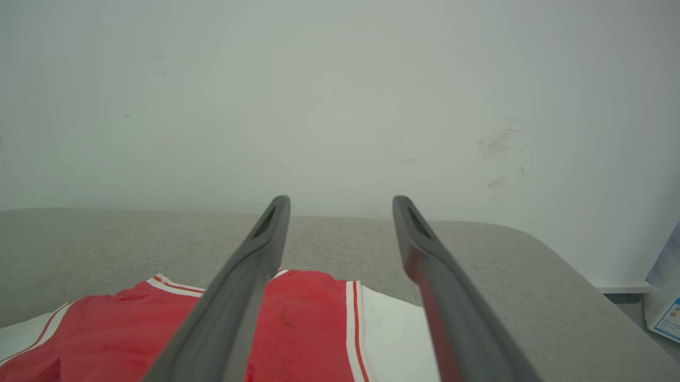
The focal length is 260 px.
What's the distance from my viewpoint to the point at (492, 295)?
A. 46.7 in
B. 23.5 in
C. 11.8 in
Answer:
C
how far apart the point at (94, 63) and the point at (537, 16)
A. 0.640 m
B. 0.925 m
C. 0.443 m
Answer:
B
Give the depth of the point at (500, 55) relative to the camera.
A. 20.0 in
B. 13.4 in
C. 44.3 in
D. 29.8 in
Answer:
A
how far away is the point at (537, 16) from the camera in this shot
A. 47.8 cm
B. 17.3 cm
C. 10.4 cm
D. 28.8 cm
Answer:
A
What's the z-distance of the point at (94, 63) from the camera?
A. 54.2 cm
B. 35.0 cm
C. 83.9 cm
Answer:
A
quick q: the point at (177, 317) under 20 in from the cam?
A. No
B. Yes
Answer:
B
